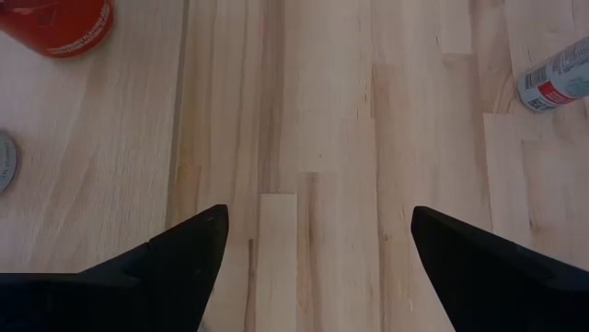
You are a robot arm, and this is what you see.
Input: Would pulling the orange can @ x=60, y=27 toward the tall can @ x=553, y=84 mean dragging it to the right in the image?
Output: Yes.
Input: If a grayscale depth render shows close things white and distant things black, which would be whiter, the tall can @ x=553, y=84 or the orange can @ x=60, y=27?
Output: The orange can.
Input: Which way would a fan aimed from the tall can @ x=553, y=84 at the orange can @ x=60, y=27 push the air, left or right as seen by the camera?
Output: Left.
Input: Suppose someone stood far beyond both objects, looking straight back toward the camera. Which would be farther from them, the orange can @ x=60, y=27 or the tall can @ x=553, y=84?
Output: The orange can.
